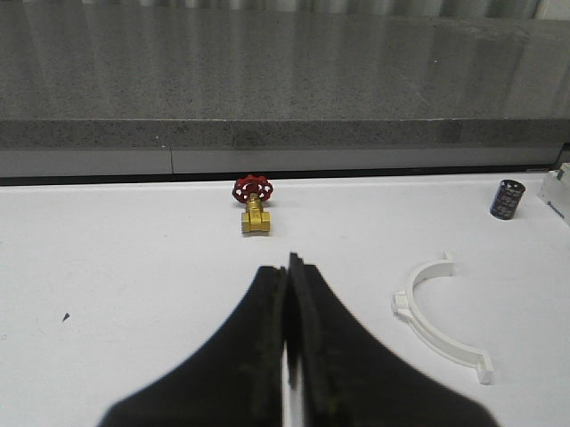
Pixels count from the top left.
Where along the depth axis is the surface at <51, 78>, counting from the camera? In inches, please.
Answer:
The camera is 25.4 in from the surface at <51, 78>.
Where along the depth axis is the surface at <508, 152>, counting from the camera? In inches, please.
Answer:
The camera is 25.7 in from the surface at <508, 152>.
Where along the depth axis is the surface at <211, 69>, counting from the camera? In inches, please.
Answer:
The camera is 28.0 in from the surface at <211, 69>.
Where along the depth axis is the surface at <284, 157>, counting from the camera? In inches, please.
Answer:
The camera is 24.1 in from the surface at <284, 157>.
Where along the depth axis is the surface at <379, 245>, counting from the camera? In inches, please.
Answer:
The camera is 20.4 in from the surface at <379, 245>.
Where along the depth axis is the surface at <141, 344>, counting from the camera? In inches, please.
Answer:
The camera is 15.5 in from the surface at <141, 344>.
